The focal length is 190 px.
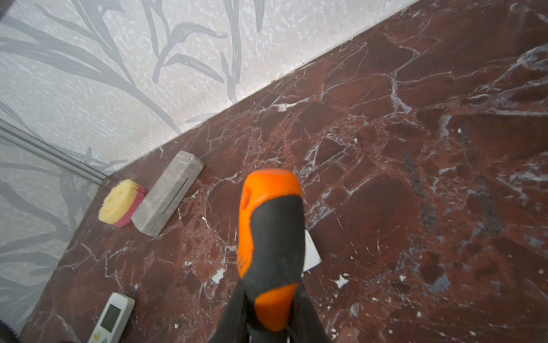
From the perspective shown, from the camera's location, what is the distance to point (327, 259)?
20.5 cm

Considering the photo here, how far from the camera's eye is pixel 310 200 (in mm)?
249

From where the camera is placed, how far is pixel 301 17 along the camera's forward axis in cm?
39.7

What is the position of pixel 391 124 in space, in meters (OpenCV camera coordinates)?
(0.161, -0.059, 0.250)

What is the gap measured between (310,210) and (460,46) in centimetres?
28.9

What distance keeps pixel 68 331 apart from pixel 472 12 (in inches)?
32.27

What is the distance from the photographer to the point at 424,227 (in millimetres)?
180

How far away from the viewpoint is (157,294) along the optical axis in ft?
0.960

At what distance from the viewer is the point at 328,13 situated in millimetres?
392

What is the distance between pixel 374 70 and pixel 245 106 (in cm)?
26.7

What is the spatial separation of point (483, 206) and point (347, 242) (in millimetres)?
118

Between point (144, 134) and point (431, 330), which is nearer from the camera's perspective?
point (431, 330)

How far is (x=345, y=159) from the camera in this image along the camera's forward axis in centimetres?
25.5

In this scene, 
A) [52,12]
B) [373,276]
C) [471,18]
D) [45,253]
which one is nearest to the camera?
[373,276]

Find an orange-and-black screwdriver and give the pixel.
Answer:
[271, 226]

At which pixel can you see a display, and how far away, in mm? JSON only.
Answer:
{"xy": [114, 317], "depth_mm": 288}

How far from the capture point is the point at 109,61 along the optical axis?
17.39 inches

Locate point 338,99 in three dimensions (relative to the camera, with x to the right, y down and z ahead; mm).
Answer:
(119, -113, 318)

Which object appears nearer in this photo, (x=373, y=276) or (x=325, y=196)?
(x=373, y=276)
